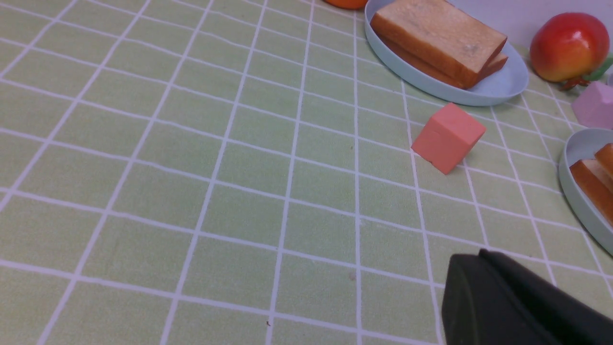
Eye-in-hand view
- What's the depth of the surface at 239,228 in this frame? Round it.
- 25 centimetres.
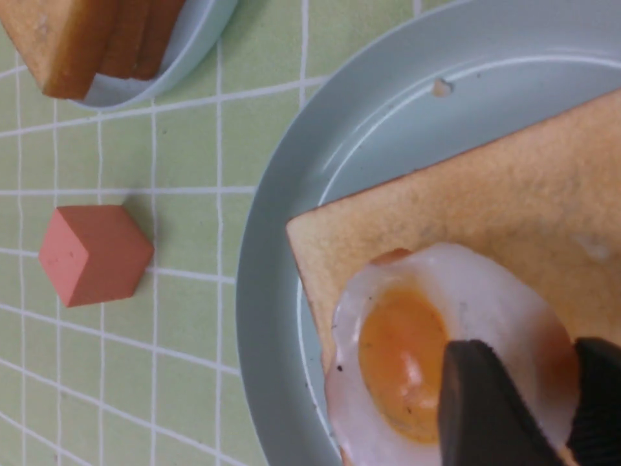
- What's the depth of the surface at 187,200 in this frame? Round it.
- 27 centimetres.
